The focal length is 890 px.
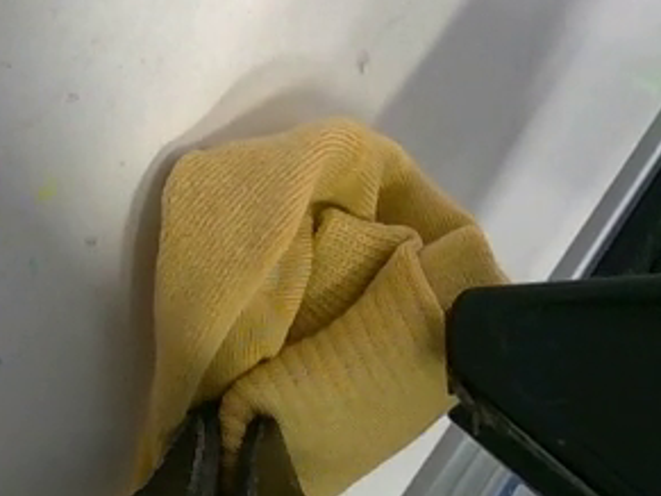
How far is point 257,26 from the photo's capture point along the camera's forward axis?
129 millimetres

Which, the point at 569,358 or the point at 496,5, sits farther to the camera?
the point at 496,5

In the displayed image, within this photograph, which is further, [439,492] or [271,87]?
[439,492]

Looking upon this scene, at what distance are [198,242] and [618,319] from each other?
0.191 feet

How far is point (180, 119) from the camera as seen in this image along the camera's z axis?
12.3cm

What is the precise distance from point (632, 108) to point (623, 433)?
18.3cm

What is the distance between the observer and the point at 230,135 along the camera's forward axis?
0.13 metres

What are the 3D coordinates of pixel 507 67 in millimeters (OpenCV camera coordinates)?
(38, -39, 199)

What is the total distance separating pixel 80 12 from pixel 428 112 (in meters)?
0.09

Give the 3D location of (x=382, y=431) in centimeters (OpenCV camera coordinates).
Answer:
(0.9, 3.0, 14.5)

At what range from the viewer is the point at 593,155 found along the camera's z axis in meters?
0.27

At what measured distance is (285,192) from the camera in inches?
4.98

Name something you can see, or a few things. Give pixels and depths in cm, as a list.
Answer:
- mustard-tan sock (310, 301): 13.9 cm

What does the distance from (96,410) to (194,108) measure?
47mm

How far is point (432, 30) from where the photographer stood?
0.17m

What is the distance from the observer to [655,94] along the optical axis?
0.29 m

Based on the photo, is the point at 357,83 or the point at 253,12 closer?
the point at 253,12

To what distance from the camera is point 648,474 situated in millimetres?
115
